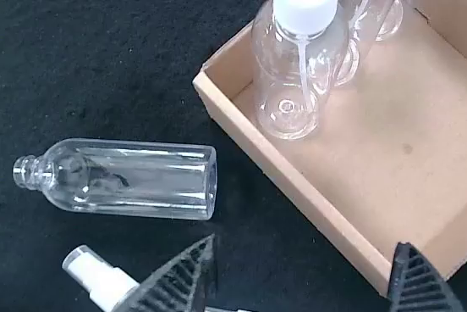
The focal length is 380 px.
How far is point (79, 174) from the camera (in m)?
0.21
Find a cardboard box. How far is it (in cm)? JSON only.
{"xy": [420, 157], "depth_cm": 24.1}
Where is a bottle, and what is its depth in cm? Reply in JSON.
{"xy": [156, 180], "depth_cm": 20.7}
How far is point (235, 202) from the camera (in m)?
0.24
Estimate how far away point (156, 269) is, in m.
0.23
